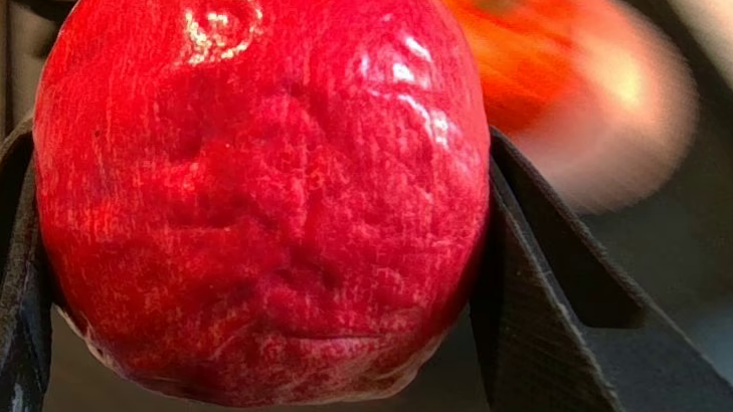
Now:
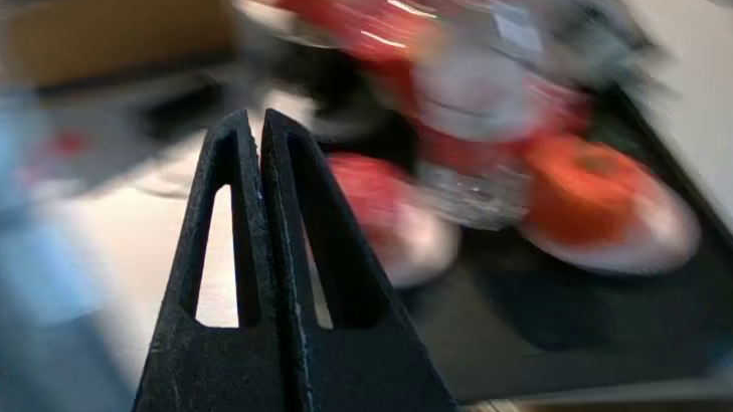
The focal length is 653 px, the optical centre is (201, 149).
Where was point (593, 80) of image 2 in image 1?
out of view
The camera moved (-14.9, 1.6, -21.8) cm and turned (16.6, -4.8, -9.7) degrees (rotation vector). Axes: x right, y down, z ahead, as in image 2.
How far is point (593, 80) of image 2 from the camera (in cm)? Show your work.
Match in image 1: out of view, so can't triangulate
Depth by eye ≈ 57.2 cm
